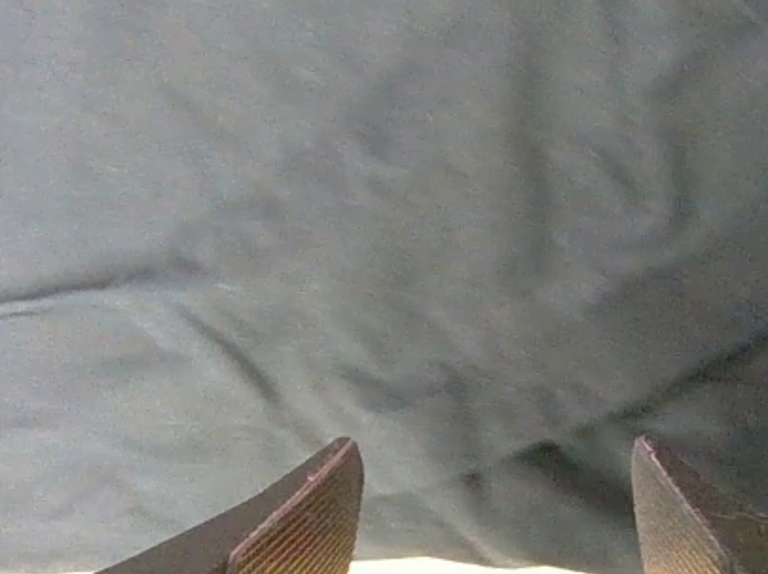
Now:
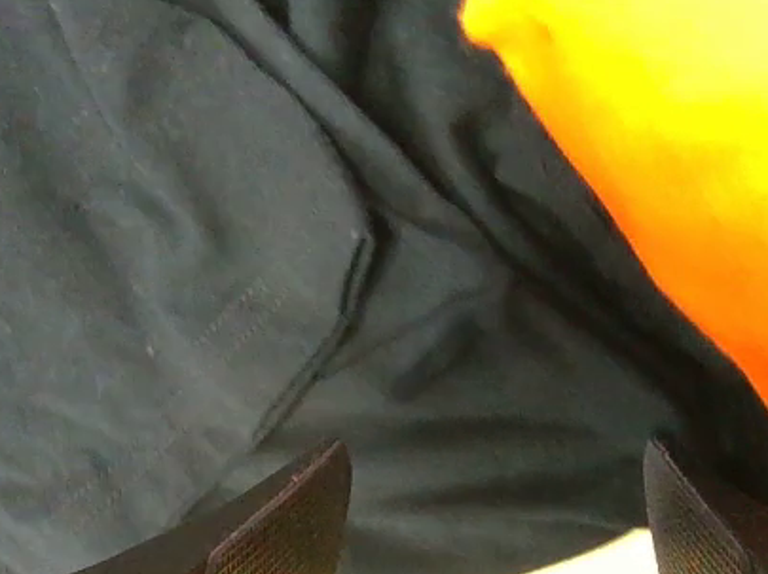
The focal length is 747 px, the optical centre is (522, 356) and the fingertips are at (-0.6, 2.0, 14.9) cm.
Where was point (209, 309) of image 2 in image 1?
[635, 278]
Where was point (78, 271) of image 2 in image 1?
[517, 210]
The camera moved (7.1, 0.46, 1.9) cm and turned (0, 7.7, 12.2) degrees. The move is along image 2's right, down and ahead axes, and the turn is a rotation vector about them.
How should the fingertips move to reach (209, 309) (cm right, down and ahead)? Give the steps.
Match in image 1: (635, 278)
Lens distortion: small
Without the rotation = (635, 278) rotated by (0, -7.7, -12.2) degrees = (516, 267)
Parallax in x = 516 − 209 = 307 px
Pixels from centre = 516 − 522 = -6 px
Depth = (focal length × move right − pixels from centre × move ahead) / parallax = (747 × 7.1 − (-6) × 1.9) / 307 = (5303.7 − (-11.4)) / 307 = 5315.1 / 307 = 17.3 cm
Right of the camera = (x − centre x) × depth / focal length = (209 − 522) × 17.3 / 747 = -7.2 cm
Down from the camera = (y − centre y) × depth / focal length = (309 − 356) × 17.3 / 747 = -1.1 cm
From the fingertips = (right, down, depth) − fingertips = (-7.2, -1.1, 17.3) − (-0.6, 2.0, 14.9) = (-6.6, -3.1, 2.4) cm
Between the fingers? no
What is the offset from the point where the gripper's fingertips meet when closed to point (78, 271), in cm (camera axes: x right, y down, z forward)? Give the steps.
Match in image 1: (517, 210)
Lens distortion: small
Without the rotation = (517, 210) rotated by (0, -7.7, -12.2) degrees = (385, 223)
Parallax in x = 385 − 78 = 307 px
Pixels from centre = 385 − 522 = -137 px
Depth = (focal length × move right − pixels from centre × move ahead) / parallax = (747 × 7.1 − (-137) × 1.9) / 307 = (5303.7 − (-260.3)) / 307 = 5564 / 307 = 18.1 cm
Right of the camera = (x − centre x) × depth / focal length = (78 − 522) × 18.1 / 747 = -10.8 cm
Down from the camera = (y − centre y) × depth / focal length = (271 − 356) × 18.1 / 747 = -2.1 cm
From the fingertips = (right, down, depth) − fingertips = (-10.8, -2.1, 18.1) − (-0.6, 2.0, 14.9) = (-10.2, -4.1, 3.2) cm
Between the fingers? no
